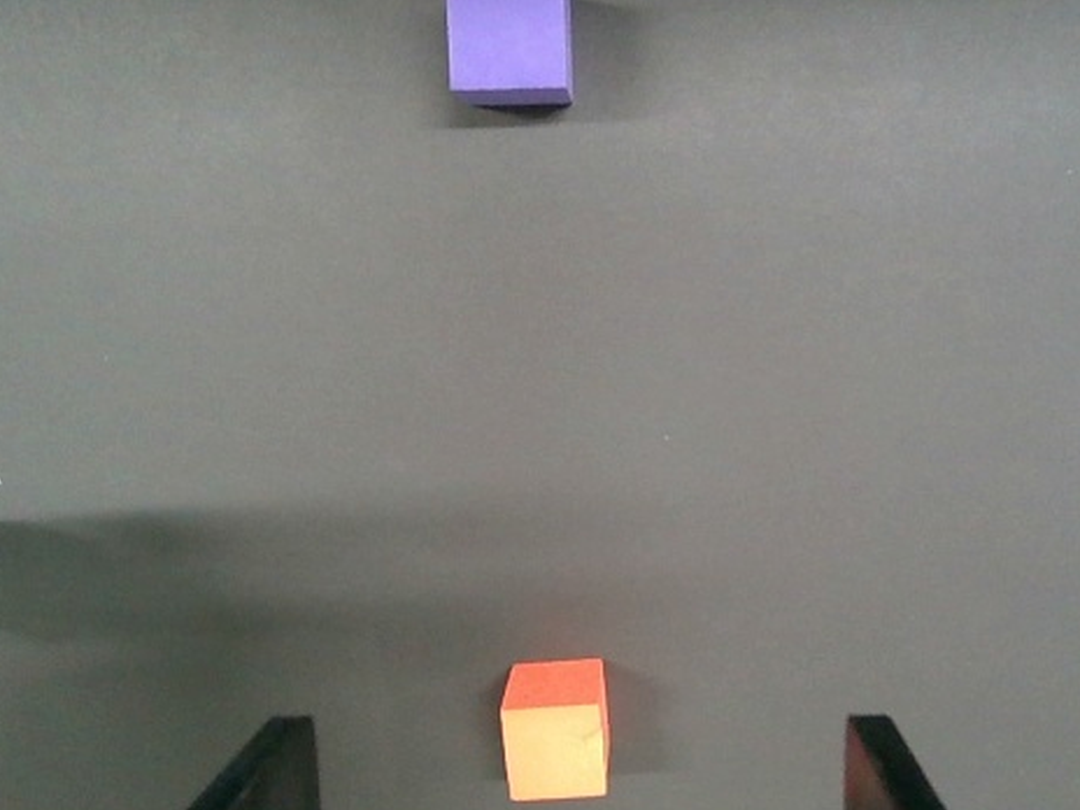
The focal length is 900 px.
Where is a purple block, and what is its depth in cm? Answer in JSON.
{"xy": [506, 12], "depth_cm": 46.4}
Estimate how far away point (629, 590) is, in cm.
59.0
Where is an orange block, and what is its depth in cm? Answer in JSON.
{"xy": [557, 739], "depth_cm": 54.7}
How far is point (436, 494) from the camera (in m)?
0.578
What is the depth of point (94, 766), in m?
0.620
